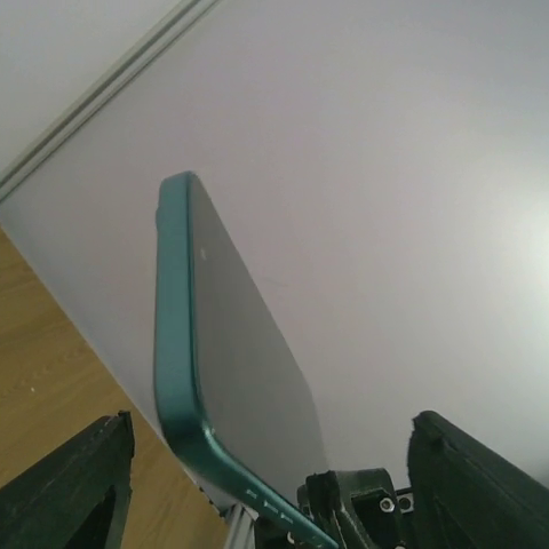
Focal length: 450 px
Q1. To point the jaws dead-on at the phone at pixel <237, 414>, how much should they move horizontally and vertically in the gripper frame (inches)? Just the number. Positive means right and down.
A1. -0.2, -0.4

